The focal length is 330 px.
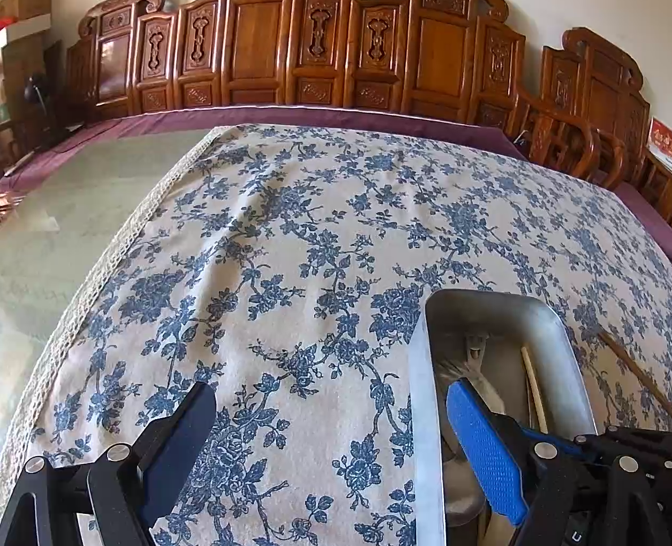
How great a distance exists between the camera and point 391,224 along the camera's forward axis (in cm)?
38.1

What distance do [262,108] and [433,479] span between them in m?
1.24

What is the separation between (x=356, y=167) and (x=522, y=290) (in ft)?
0.99

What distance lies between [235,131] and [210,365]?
507mm

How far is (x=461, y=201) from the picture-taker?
0.45 metres

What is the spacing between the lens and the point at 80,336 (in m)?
0.24

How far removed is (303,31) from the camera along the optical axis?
39.83 inches

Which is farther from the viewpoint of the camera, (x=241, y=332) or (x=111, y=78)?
(x=111, y=78)

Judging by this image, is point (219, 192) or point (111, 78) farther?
point (111, 78)

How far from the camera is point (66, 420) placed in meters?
0.18

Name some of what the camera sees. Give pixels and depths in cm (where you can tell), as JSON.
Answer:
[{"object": "tray", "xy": [422, 414], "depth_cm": 18.9}, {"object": "glass-topped table", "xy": [28, 253]}, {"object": "floral cloth", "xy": [307, 232], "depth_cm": 35.8}]

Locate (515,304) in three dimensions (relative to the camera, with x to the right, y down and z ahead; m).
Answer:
(0.146, 0.023, 0.239)

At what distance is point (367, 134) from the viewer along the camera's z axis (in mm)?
608

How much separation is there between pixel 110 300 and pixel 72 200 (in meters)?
0.30

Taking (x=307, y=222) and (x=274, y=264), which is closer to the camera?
(x=274, y=264)

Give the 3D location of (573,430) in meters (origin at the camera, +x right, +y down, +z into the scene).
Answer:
(0.175, 0.111, 0.173)

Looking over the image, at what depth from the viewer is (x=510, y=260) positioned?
35.5 cm

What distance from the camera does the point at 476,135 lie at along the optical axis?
1049 millimetres
